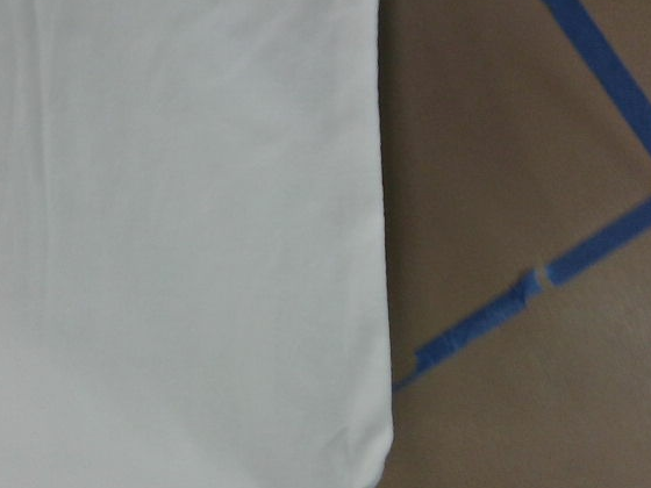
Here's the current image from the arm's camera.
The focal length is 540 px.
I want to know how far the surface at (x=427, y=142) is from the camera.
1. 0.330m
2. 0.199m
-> 2. 0.199m
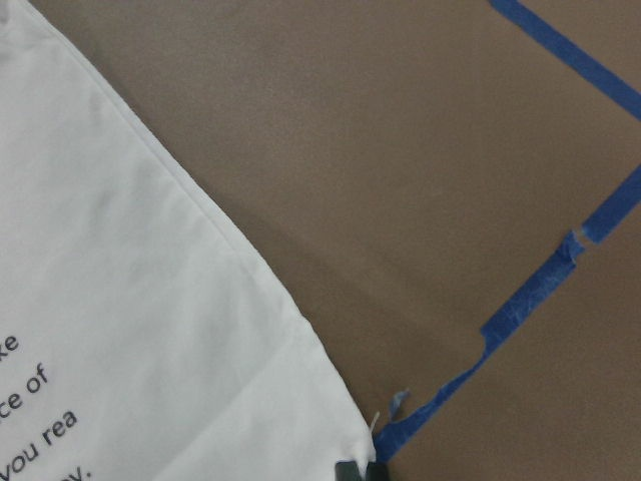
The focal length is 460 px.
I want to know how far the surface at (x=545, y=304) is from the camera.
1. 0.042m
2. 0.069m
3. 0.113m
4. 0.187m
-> 4. 0.187m
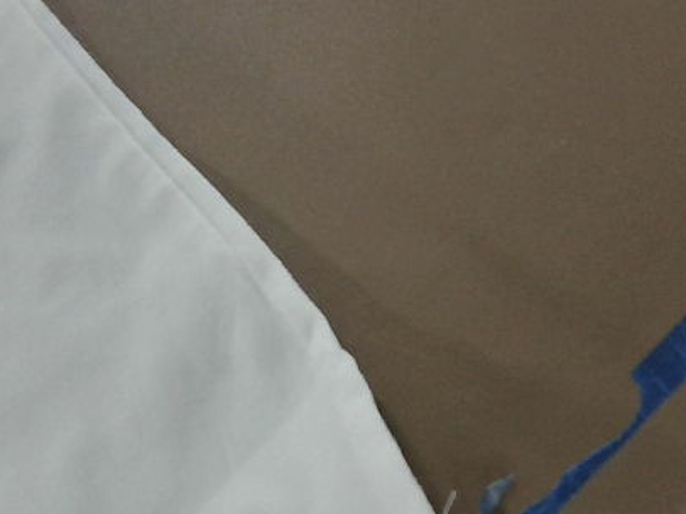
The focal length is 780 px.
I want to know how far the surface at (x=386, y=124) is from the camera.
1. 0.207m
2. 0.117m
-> 1. 0.207m
